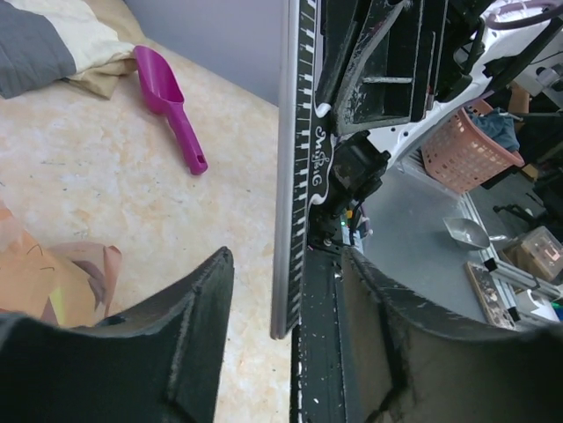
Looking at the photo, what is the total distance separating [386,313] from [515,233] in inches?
156.89

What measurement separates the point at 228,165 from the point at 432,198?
572mm

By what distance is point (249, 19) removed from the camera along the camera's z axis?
678 mm

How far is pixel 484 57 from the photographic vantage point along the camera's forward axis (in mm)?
384

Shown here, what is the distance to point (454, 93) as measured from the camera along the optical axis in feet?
1.07

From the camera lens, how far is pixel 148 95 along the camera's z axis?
0.51m

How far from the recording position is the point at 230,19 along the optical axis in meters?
0.68

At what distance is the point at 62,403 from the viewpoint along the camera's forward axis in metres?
0.04

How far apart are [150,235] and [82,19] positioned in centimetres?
35.1

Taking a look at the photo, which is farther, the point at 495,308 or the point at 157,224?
the point at 495,308

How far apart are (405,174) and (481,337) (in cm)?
89.5

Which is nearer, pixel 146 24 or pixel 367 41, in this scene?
pixel 367 41

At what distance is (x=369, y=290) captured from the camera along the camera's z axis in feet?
0.32

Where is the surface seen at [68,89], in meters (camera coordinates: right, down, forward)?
(-0.304, -0.171, 0.474)

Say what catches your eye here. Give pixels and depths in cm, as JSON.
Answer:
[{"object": "clip", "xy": [299, 176], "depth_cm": 13.1}]

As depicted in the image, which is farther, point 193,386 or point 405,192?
point 405,192

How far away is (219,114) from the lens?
623 mm

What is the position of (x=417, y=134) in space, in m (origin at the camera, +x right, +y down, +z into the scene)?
(0.187, -0.110, 0.487)
